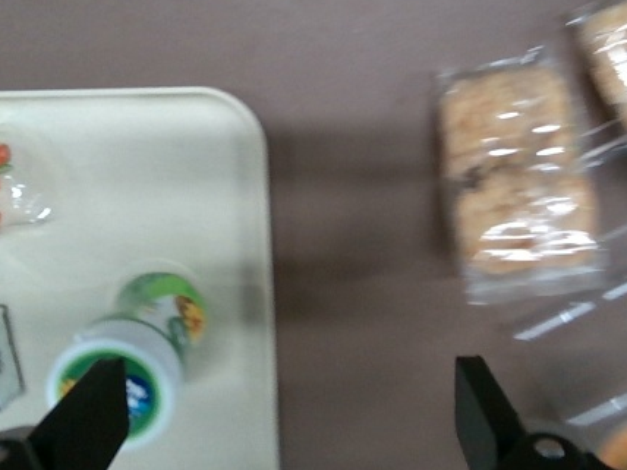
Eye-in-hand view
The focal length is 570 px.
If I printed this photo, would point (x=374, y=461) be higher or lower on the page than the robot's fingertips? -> lower
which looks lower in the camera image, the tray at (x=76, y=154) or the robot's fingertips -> the robot's fingertips
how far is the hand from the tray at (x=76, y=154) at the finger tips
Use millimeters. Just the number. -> 207
